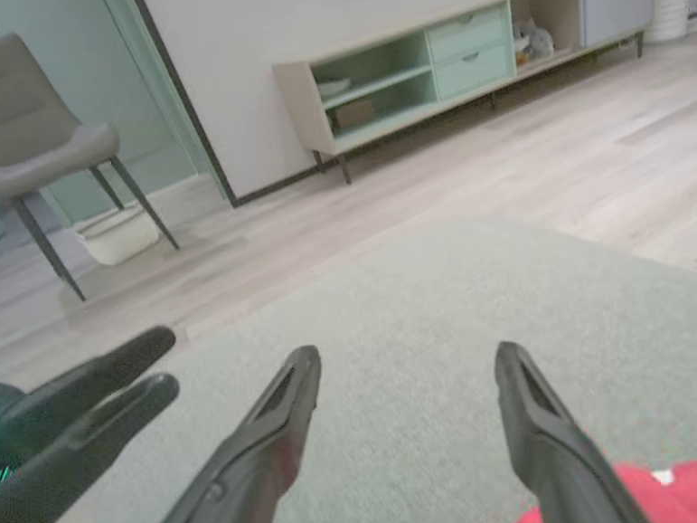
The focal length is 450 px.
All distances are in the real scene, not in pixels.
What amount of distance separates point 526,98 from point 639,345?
2454 mm

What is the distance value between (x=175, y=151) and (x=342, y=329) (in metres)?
2.853

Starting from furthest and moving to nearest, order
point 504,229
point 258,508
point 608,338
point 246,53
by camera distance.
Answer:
point 246,53
point 504,229
point 608,338
point 258,508

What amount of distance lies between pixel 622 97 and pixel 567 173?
2.745ft

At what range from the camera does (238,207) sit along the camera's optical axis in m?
2.215

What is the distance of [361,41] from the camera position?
1.970 meters

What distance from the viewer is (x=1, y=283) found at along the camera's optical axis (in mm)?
2404

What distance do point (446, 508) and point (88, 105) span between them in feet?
9.894

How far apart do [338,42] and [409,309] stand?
196.6cm

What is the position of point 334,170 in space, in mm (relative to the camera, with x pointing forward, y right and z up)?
(2286, -63, 438)

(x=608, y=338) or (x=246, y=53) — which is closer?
(x=608, y=338)

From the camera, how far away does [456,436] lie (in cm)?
24.9

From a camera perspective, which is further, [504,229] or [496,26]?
[496,26]

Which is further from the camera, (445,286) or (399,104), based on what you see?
(399,104)

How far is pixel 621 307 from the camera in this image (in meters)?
0.305

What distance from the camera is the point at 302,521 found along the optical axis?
0.239 m

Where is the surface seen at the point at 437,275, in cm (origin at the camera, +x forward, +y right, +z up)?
(43.2, 8.8, -1.4)

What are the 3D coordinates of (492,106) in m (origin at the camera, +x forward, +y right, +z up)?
(2.434, 0.774, 0.827)

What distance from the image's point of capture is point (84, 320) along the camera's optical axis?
1.654 m

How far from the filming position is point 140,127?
2830 millimetres

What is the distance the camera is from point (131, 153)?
2.848 m

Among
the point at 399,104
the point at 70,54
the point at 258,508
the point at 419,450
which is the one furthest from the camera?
the point at 70,54

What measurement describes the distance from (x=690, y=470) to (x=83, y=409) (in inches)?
9.93
